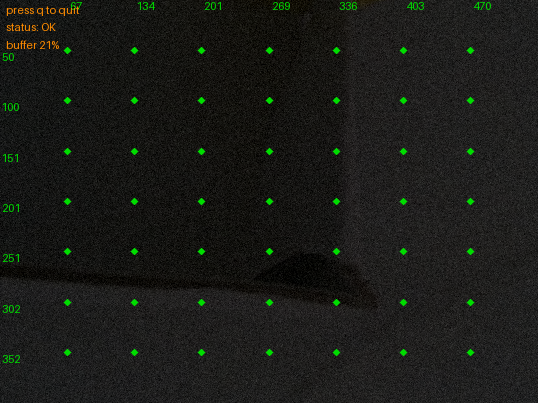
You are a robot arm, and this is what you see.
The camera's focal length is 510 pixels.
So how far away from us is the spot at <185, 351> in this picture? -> 143 mm from the camera.
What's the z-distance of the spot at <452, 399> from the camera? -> Somewhere near 151 mm.
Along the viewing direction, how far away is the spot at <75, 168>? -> 132 mm from the camera.
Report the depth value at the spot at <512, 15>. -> I'd estimate 132 mm.
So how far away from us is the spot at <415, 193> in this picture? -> About 139 mm from the camera.
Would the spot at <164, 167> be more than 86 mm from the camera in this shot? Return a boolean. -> true
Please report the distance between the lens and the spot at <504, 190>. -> Roughly 140 mm from the viewpoint.
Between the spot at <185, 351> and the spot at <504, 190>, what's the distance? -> Roughly 100 mm in a straight line.
